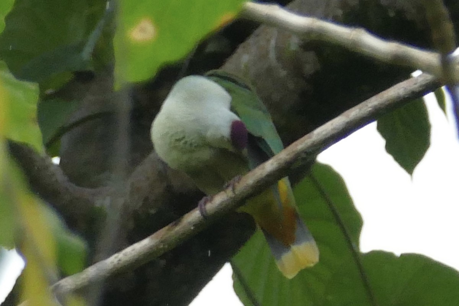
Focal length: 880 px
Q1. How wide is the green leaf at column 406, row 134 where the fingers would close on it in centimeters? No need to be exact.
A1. 5 cm.

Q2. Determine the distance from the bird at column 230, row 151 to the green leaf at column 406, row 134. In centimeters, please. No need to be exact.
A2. 23 cm.

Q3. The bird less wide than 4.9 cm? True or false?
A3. False.

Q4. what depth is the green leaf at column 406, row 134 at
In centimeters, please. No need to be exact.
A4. 93 cm.

